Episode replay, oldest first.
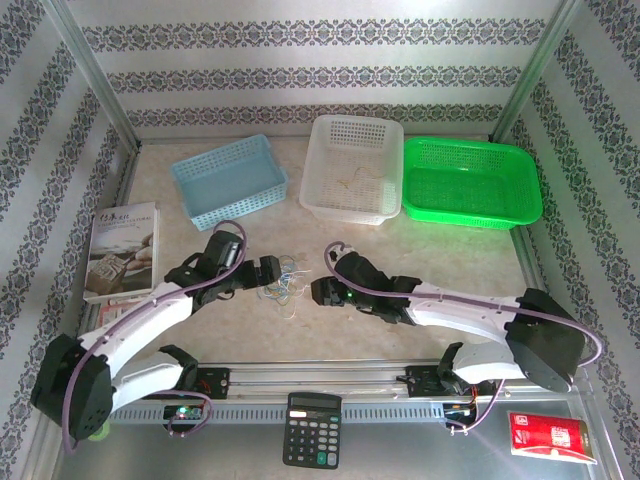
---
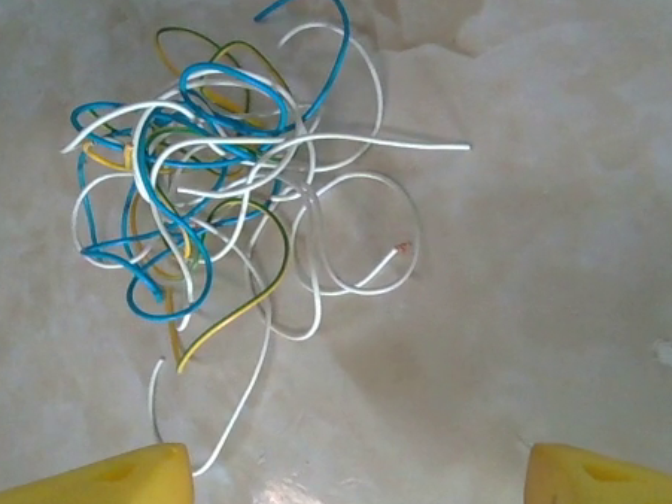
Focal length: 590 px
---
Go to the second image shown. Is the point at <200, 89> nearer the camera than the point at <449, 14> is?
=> Nope
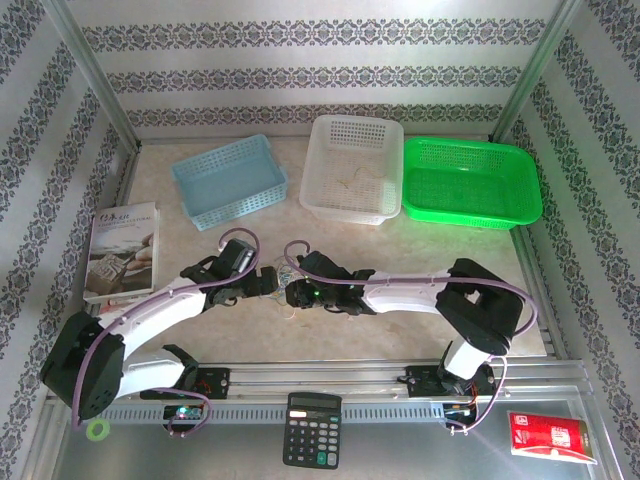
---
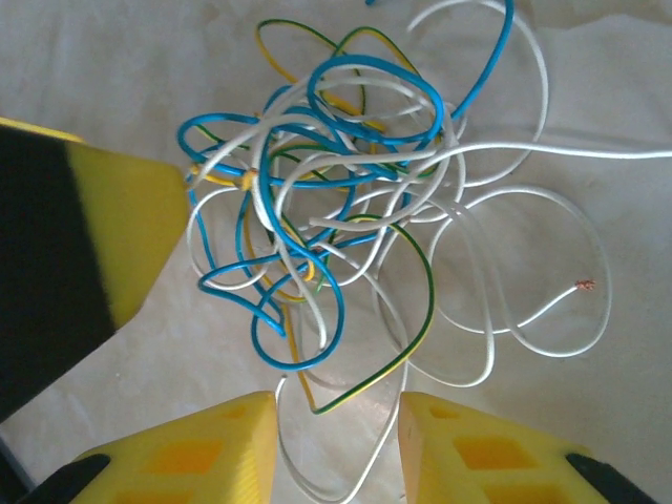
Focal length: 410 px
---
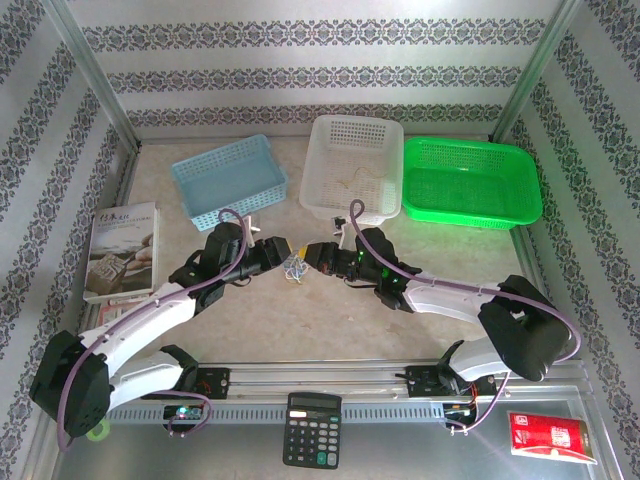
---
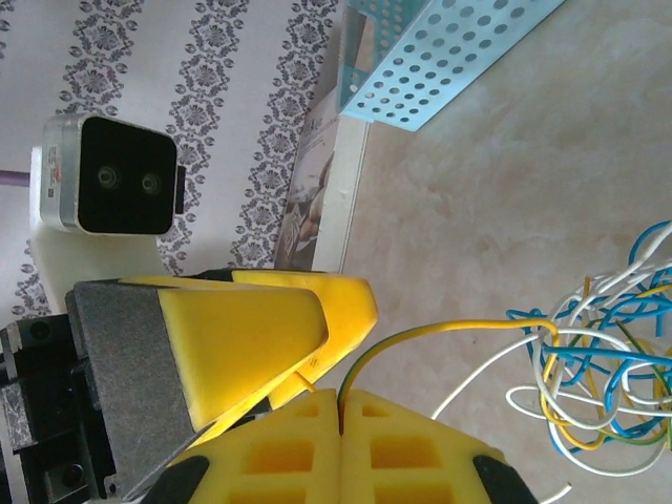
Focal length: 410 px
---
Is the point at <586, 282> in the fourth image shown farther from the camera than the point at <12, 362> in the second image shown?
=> Nope
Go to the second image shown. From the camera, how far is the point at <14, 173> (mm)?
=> 277 mm
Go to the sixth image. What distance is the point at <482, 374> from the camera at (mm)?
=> 270 mm
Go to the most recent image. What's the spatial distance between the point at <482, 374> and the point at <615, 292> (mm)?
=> 104 mm
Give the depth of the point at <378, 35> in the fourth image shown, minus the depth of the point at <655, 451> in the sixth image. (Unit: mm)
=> -40 mm
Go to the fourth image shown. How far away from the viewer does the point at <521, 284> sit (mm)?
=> 111 mm
